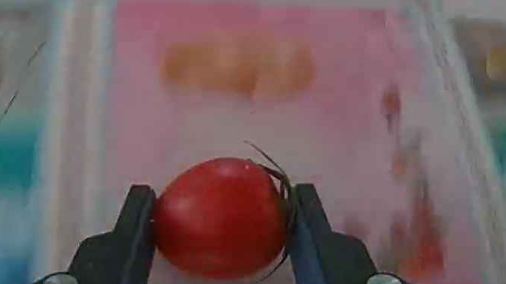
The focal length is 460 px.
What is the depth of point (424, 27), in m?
0.185
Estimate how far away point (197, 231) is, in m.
0.100
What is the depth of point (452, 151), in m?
0.154
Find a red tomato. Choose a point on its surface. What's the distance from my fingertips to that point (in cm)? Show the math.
Where the fingertips would meet: at (219, 198), depth ≈ 13.1 cm
Red tomato: at (219, 217), depth ≈ 10.0 cm
Ahead = object depth - fingertip depth = 10.0 - 13.1 = -3.1 cm
Right of the fingertips ≈ 0.0 cm
Down from the fingertips ≈ -0.4 cm
Total distance = sqrt(ahead^2 + right^2 + down^2) = sqrt((-3.1)^2 + 0.0^2 + (-0.4)^2) = 3.1 cm
